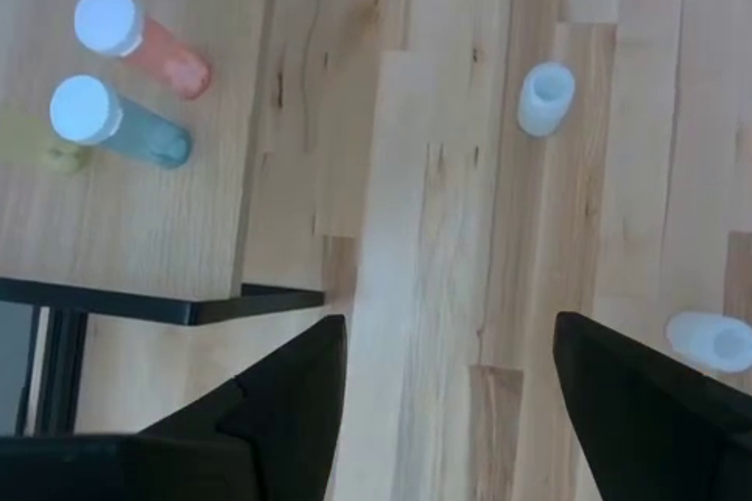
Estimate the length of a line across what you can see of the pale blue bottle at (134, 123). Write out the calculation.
Actual size ≈ 6.2 cm
Edges: (52, 100), (190, 140)
Size in pixels = sqrt((190 - 52)^2 + (140 - 100)^2) = 144 px
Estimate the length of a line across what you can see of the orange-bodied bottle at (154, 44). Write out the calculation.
Actual size ≈ 6.4 cm
Edges: (78, 5), (211, 74)
Size in pixels = sqrt((211 - 78)^2 + (74 - 5)^2) = 150 px
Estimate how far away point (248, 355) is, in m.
0.400
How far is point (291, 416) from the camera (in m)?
0.071
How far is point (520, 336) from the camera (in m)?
0.371
